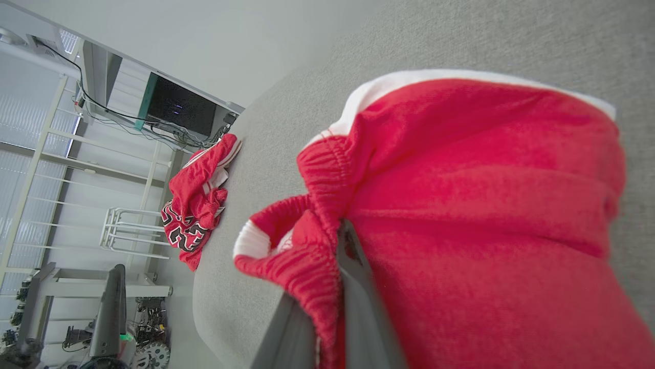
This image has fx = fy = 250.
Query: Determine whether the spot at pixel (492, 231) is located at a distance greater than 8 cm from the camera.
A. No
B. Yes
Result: B
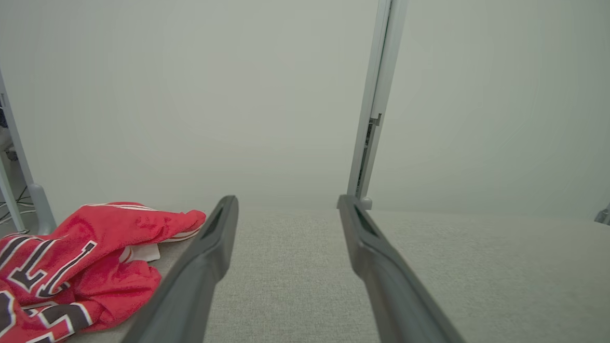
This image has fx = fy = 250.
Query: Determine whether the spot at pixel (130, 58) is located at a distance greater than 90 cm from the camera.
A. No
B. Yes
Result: A
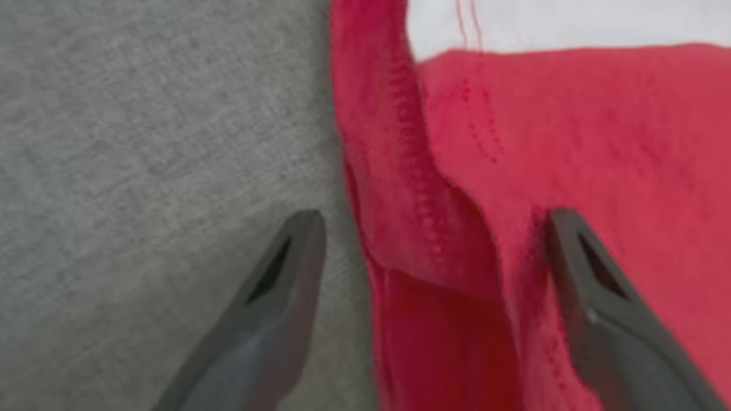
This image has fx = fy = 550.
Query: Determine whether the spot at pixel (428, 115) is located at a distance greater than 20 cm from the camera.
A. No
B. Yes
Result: A
